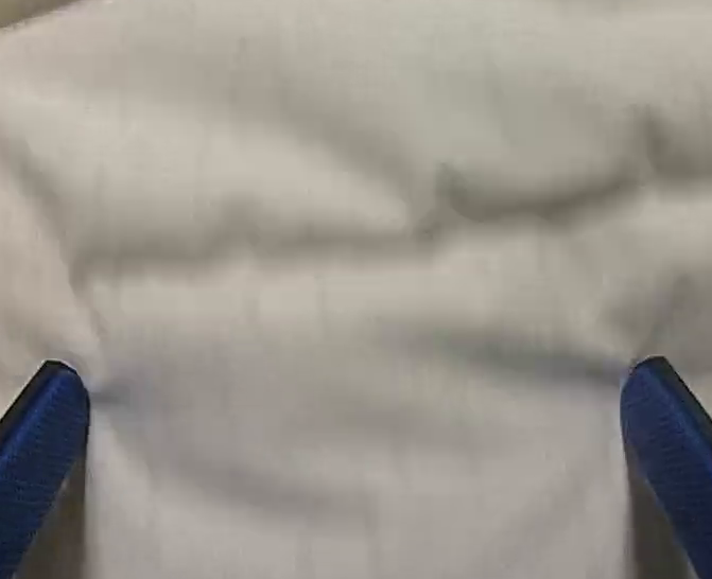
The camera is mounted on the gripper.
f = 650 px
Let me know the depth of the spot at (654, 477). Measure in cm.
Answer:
The spot at (654, 477) sits about 9.6 cm away.
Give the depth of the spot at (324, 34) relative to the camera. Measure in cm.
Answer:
The spot at (324, 34) sits about 11.9 cm away.
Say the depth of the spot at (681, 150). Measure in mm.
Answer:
Depth: 113 mm.
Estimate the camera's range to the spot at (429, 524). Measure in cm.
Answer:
I'd say 10.1 cm.
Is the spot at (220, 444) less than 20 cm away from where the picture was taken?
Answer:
yes
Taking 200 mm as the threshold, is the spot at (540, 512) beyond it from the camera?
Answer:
no
